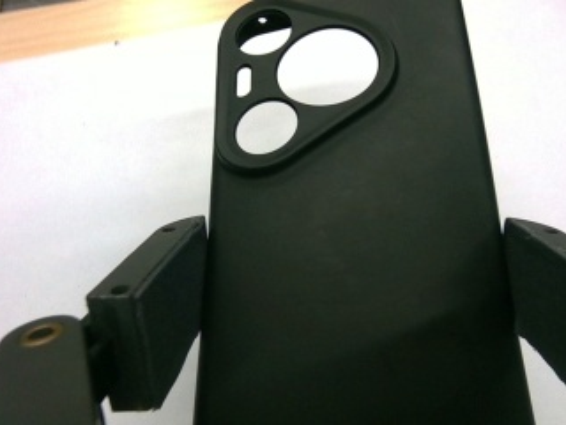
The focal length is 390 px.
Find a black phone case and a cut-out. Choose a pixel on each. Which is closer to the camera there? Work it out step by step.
Black phone case: at (359, 335), depth ≈ 8.4 cm
Cut-out: at (328, 66), depth ≈ 25.1 cm
Depths: 8.4 < 25.1
Closer: black phone case
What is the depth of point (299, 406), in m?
0.082
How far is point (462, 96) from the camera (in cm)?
9.2
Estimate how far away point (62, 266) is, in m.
0.167
